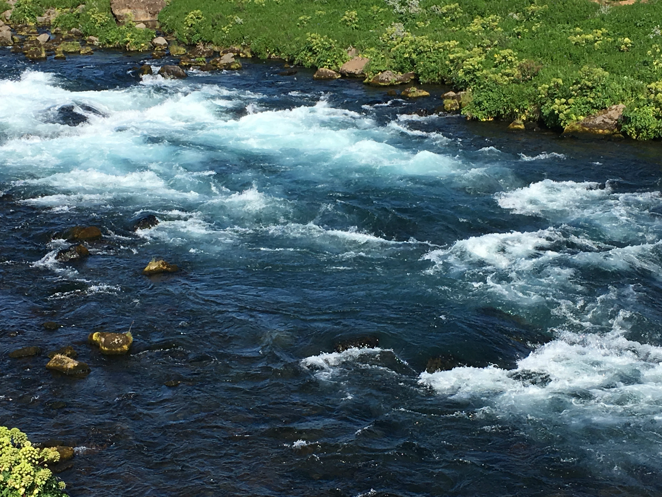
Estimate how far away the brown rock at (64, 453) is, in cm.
1307.0
